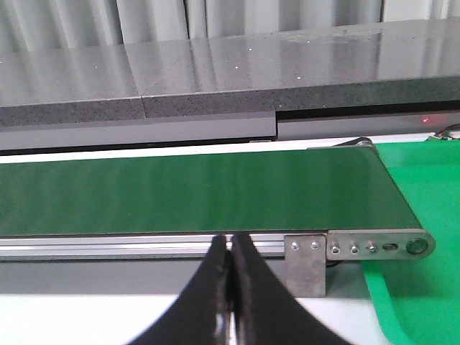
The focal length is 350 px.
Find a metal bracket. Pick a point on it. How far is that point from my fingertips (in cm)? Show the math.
Where the fingertips would meet: pixel (236, 261), depth ≈ 11.7 cm
Metal bracket: pixel (305, 261), depth ≈ 30.0 cm
Forward = object depth - fingertip depth = 30.0 - 11.7 = 18.3 cm
Right of the fingertips ≈ 6.3 cm
Down from the fingertips ≈ 5.1 cm
Straight-line distance = sqrt(forward^2 + right^2 + down^2) = sqrt(18.3^2 + 6.3^2 + 5.1^2) = 20.0 cm
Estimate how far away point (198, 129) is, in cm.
61.8
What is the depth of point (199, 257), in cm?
34.0
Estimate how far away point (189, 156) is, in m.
0.431
